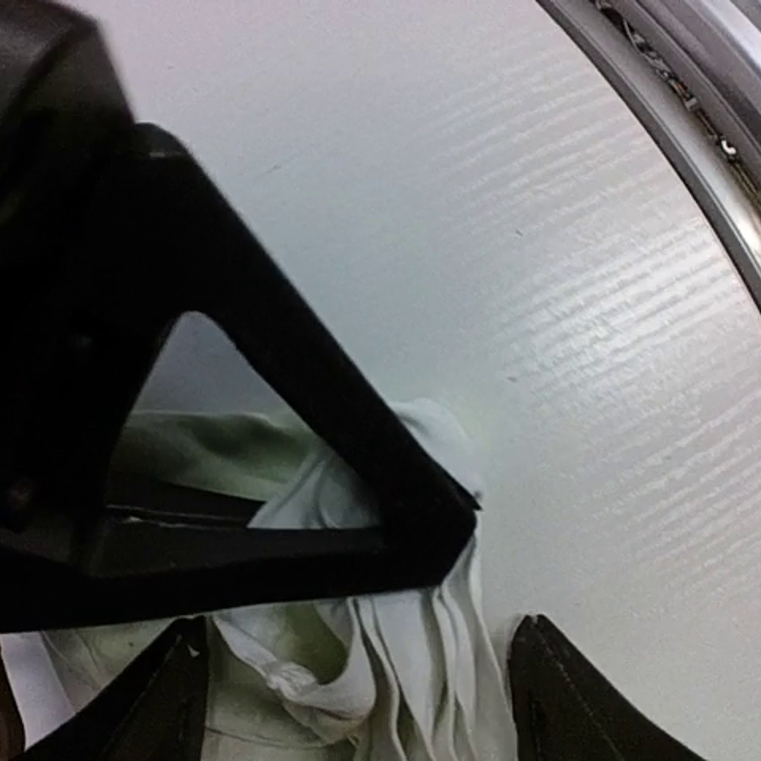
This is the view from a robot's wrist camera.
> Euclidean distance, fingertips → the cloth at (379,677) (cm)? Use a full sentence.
The cloth at (379,677) lies roughly 0.9 centimeters from the fingertips.
